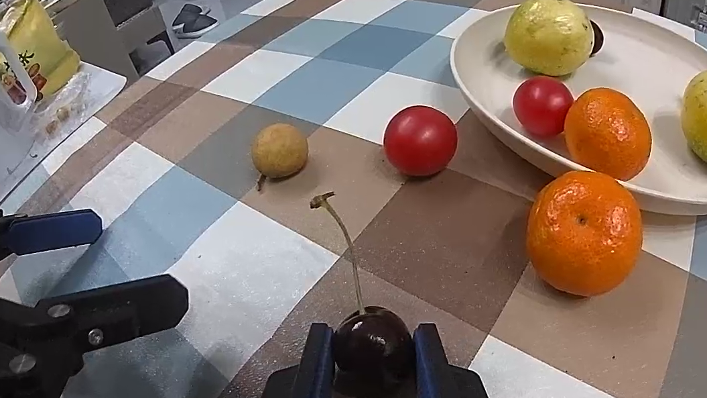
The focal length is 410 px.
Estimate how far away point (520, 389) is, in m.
0.12
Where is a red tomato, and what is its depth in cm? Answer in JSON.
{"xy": [419, 140], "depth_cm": 16.4}
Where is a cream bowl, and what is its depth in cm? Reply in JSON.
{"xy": [486, 87], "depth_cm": 21.2}
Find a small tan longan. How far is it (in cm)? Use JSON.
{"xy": [279, 151], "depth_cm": 18.1}
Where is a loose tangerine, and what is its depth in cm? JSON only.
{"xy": [584, 233], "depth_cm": 11.4}
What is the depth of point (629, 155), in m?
0.14
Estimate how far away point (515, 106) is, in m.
0.18
